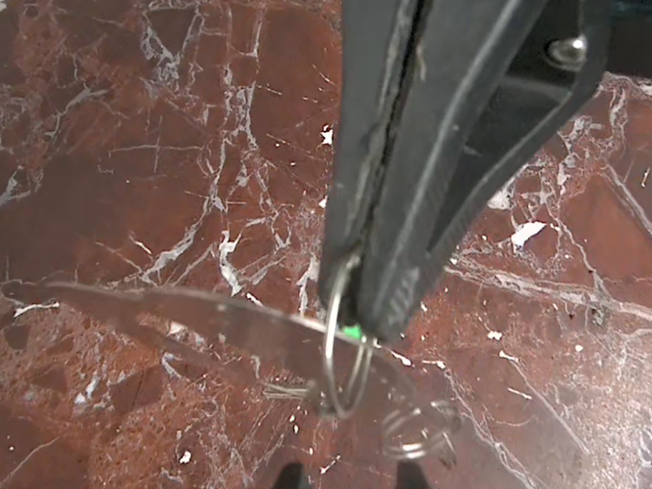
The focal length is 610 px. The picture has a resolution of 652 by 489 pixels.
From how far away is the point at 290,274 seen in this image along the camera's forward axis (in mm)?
422

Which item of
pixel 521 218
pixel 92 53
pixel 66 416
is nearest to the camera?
pixel 66 416

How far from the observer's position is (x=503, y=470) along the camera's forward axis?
0.39 metres

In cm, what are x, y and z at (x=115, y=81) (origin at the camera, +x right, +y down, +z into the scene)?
(-16.2, -11.9, 46.7)

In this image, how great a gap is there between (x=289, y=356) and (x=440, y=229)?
1.018ft

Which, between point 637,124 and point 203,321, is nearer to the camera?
point 203,321

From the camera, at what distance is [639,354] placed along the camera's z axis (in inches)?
16.09

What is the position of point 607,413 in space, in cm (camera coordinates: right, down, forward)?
(17.8, 9.7, 39.7)

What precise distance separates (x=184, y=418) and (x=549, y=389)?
8.98 inches

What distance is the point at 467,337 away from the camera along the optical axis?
411mm

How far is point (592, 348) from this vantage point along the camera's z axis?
410 millimetres

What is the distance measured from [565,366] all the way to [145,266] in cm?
28.3

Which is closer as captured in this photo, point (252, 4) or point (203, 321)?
point (203, 321)

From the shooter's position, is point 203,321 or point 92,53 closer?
point 203,321

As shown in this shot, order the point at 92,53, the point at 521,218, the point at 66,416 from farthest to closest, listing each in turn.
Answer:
the point at 92,53 → the point at 521,218 → the point at 66,416

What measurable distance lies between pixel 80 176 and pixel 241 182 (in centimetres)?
11.4

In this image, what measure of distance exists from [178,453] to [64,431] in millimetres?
70

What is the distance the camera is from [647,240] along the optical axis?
43.3 cm

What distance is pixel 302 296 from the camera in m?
0.42

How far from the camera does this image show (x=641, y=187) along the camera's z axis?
446mm

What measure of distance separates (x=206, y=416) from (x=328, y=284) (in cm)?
32.1

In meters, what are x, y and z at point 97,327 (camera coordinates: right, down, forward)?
(-0.144, 0.046, 0.409)

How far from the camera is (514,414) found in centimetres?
39.7
